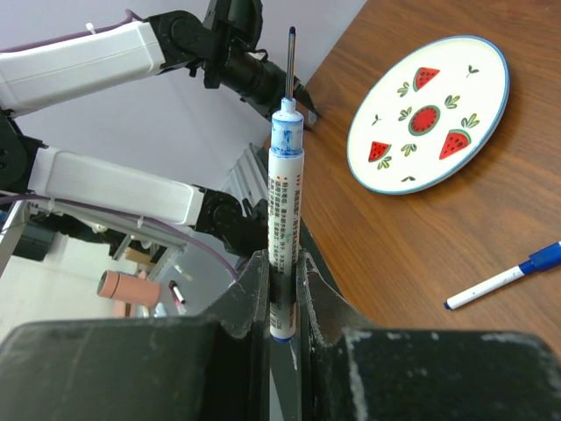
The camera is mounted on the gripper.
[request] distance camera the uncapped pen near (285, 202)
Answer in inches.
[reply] 4.4 inches.
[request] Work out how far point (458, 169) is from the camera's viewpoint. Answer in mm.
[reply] 363 millimeters.
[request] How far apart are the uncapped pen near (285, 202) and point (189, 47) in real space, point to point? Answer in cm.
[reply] 39.7 centimeters.
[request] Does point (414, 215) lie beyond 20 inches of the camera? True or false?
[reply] False.
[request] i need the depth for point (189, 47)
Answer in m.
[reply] 0.429 meters.
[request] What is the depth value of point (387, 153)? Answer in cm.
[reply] 44.1 centimeters.
